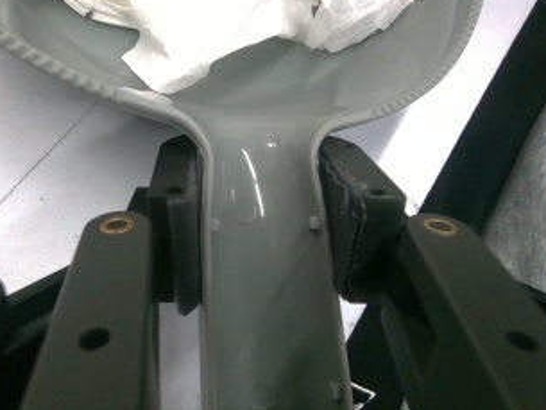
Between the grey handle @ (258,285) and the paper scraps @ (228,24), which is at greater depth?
the paper scraps
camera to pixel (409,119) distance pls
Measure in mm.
approx. 152 mm
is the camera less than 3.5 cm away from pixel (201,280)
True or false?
false
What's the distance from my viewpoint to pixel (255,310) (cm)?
approx. 8.0 cm
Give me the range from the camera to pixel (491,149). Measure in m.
approx. 0.262 m
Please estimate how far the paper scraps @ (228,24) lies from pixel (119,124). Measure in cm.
approx. 4.2 cm
